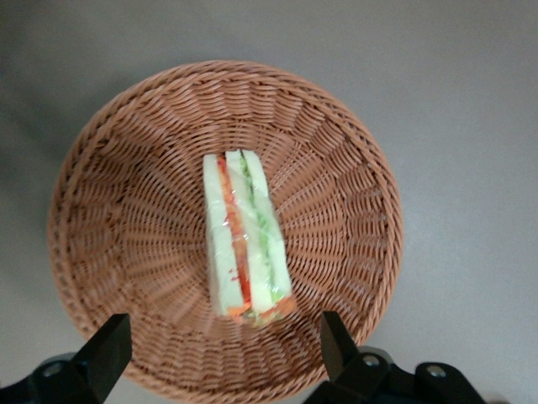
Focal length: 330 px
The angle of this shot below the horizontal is 82 degrees.
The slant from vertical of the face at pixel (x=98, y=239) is 30 degrees.
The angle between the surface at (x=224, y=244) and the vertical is 40 degrees.
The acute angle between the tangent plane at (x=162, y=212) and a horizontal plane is 3 degrees.
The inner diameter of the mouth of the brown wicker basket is 273 millimetres.
